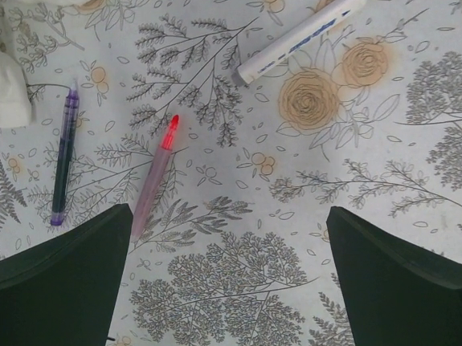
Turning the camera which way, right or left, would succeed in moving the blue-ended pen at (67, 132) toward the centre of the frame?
left

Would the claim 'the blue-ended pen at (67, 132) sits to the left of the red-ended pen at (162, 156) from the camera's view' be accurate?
yes

